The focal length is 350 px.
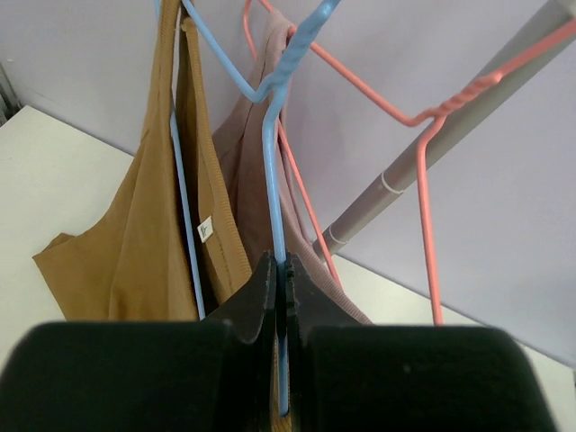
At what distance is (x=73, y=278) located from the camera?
1.514 feet

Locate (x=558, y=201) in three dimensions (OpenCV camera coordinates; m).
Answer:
(0.299, -0.020, 0.385)

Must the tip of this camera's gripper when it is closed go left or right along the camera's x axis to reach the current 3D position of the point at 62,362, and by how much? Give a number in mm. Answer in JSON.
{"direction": "left", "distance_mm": 19}

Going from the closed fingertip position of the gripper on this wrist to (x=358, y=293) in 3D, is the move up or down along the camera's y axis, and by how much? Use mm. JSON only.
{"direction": "down", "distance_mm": 111}

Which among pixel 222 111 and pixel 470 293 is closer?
pixel 222 111

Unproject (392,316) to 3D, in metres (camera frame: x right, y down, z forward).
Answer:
(0.182, 0.171, 0.615)

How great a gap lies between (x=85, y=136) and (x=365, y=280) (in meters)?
0.54

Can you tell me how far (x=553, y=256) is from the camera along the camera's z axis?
0.46 metres

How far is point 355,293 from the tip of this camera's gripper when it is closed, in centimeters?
48.7

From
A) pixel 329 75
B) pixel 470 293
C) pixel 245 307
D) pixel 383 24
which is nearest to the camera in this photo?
pixel 245 307

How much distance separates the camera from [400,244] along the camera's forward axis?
1.793 feet

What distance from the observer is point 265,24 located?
32.2 cm

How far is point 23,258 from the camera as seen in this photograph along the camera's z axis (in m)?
0.46

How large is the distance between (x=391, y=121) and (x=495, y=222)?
20.1 centimetres

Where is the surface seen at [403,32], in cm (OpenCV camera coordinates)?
(9.6, -15.7, 29.3)

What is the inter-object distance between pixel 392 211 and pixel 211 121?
0.895 ft

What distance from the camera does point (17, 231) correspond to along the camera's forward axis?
47.7cm

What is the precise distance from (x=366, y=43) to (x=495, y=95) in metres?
0.17

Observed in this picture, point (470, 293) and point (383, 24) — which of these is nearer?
point (383, 24)

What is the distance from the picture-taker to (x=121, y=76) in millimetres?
451

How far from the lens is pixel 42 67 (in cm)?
48.8

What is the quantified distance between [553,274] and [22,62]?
2.649 feet

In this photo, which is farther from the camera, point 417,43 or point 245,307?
point 417,43

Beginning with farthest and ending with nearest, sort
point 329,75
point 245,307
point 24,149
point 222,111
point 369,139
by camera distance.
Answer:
point 24,149, point 222,111, point 369,139, point 329,75, point 245,307

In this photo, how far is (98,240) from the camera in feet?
1.57

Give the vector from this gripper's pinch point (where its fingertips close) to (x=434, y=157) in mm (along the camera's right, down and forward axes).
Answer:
(92, -57, 68)
